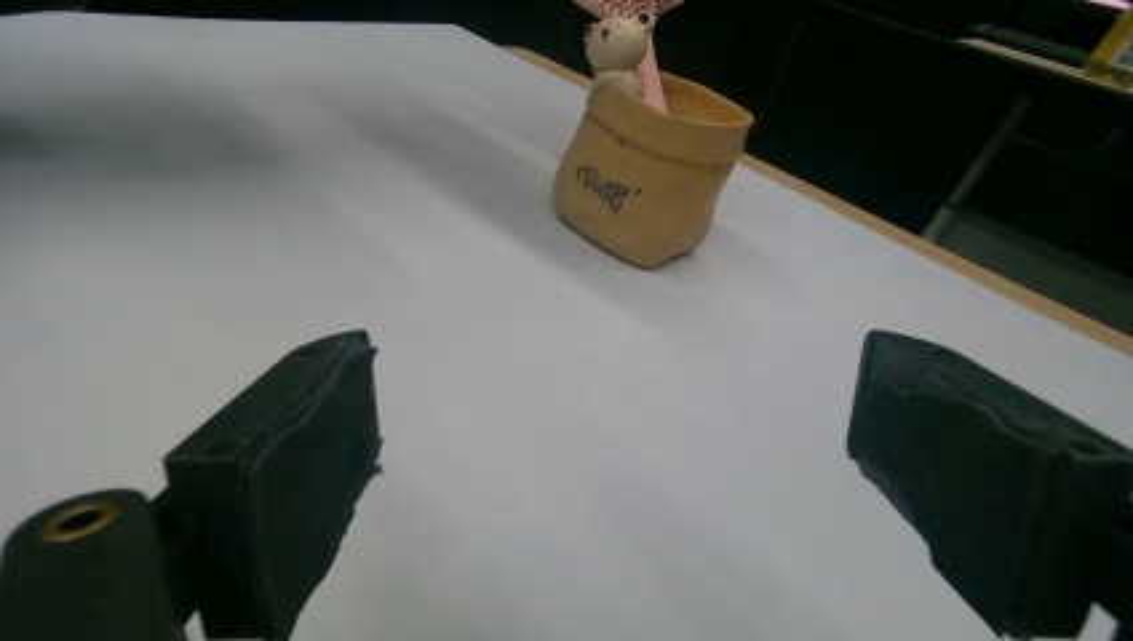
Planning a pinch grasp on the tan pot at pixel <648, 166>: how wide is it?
7.6 cm
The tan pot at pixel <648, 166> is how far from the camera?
26.4 cm
